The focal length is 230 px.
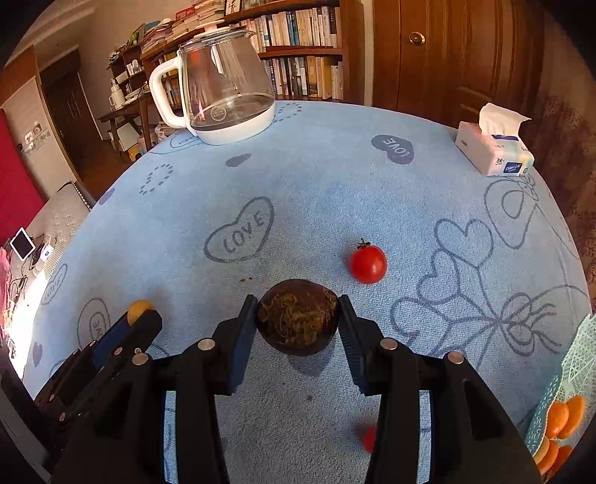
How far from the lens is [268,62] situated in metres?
0.879

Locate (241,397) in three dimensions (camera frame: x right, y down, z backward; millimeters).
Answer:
(-37, 105, -127)

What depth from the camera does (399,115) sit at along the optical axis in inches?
13.50

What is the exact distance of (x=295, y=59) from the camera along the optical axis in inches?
31.95

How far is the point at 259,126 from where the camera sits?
0.325 metres

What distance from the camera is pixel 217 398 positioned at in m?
0.126

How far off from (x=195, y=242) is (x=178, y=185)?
0.360ft

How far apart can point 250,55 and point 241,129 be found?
4.95 inches

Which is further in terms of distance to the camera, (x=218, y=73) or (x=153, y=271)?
(x=218, y=73)

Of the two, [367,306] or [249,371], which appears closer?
[249,371]

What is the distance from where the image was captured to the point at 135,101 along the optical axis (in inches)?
47.51

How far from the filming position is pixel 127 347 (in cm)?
10.3

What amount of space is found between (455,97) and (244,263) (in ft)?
3.781

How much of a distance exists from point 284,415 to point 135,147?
9.736ft

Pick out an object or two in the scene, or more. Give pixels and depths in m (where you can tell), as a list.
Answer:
- tomato (368, 263): 0.159 m
- tissue box (494, 149)

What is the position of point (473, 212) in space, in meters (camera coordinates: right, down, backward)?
(0.198, -0.035, -0.197)

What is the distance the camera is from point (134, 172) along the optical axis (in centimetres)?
30.1

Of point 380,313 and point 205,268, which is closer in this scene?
point 380,313
